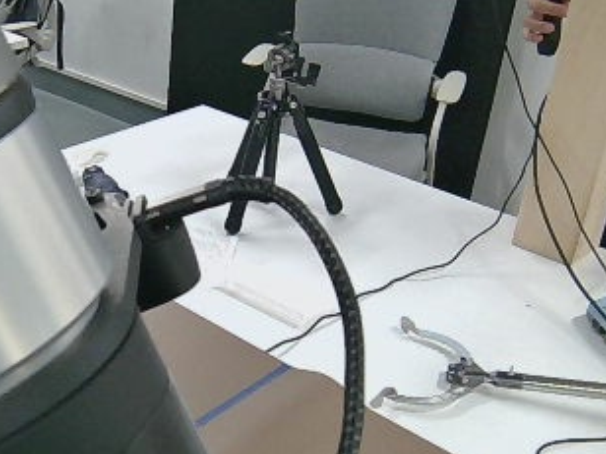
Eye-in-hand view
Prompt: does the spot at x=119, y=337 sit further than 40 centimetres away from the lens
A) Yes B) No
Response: B) No

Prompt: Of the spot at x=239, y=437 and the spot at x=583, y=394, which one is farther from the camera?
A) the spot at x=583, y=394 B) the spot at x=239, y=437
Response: A) the spot at x=583, y=394

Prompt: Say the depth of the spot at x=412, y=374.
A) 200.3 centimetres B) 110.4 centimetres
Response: B) 110.4 centimetres

